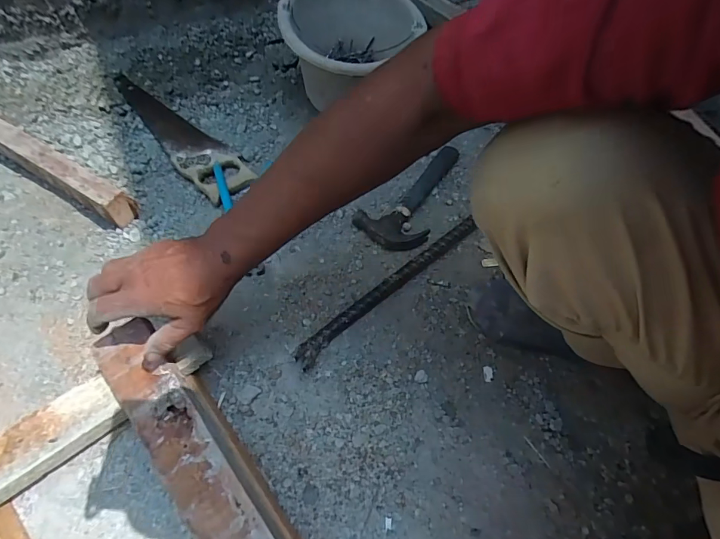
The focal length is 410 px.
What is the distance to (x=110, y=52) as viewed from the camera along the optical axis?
0.963 metres

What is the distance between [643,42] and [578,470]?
0.525 meters

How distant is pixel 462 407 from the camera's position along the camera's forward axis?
1.859 ft

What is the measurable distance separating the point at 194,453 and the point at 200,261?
20.0 cm

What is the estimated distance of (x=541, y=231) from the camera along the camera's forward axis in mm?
274

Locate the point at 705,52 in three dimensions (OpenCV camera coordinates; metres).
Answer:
(0.153, -0.096, 0.182)

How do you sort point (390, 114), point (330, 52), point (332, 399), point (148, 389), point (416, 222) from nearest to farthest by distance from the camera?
point (390, 114)
point (148, 389)
point (332, 399)
point (416, 222)
point (330, 52)

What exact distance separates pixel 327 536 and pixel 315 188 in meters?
0.405

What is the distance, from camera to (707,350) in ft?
1.032

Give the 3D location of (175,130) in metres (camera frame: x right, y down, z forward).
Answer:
(-0.363, -0.275, 0.812)

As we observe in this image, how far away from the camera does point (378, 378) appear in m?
0.574

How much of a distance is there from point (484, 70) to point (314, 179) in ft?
0.483

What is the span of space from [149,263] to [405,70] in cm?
28.6

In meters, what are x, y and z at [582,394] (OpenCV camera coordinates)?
(0.315, 0.177, 0.583)

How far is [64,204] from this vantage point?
2.359 feet

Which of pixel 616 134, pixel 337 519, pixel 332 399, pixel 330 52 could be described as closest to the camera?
pixel 616 134

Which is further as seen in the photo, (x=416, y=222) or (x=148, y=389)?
(x=416, y=222)

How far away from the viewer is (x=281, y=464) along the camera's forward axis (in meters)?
0.521

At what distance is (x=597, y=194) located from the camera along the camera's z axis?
0.246m

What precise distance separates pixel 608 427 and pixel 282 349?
0.463m

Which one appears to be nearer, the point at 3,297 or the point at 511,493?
the point at 511,493

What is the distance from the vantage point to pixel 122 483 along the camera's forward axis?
1.637 ft

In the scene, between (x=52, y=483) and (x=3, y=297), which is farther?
(x=3, y=297)
